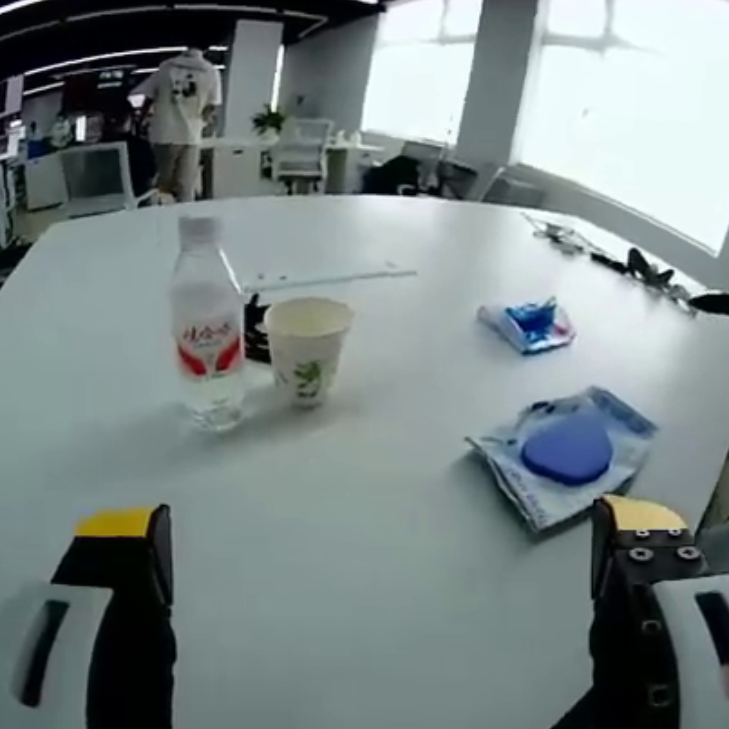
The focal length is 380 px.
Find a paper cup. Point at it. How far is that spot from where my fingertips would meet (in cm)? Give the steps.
Where the fingertips would meet: at (363, 492), depth ~ 12.4 cm
Paper cup: at (306, 351), depth ~ 29.8 cm
Forward = object depth - fingertip depth = 29.8 - 12.4 = 17.4 cm
Right of the fingertips ~ -4.8 cm
Down from the fingertips ~ -4.5 cm
Total distance = sqrt(forward**2 + right**2 + down**2) = sqrt(17.4**2 + (-4.8)**2 + (-4.5)**2) = 18.6 cm
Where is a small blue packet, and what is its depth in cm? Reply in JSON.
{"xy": [529, 324], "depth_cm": 51.1}
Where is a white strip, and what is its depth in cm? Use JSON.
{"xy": [322, 279], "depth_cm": 57.3}
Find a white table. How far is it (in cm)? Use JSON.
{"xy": [353, 621], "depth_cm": 18.4}
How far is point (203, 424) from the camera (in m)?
0.29
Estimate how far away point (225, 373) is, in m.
0.27
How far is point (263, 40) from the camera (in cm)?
405.6
